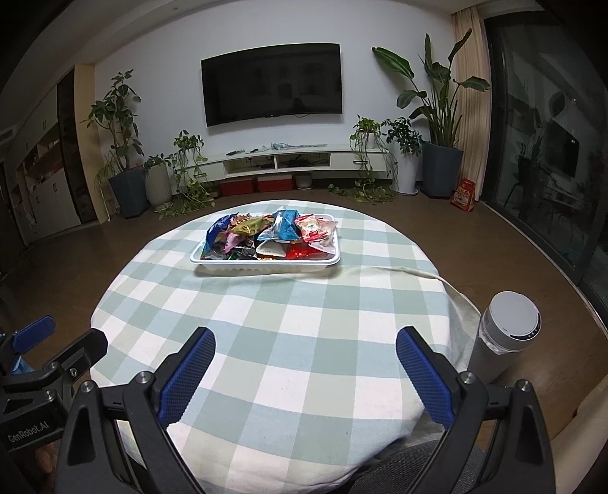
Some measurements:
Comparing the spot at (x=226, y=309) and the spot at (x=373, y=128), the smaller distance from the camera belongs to the spot at (x=226, y=309).
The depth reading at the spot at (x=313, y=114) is 1.86 metres.
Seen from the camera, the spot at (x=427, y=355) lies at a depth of 0.08 metres.
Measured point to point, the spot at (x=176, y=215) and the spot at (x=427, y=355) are 2.24 metres apart.
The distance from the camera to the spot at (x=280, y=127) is 1.94 metres.
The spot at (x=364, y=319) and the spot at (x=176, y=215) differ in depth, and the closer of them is the spot at (x=364, y=319).
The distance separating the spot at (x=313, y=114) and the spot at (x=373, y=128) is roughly 0.58 metres.
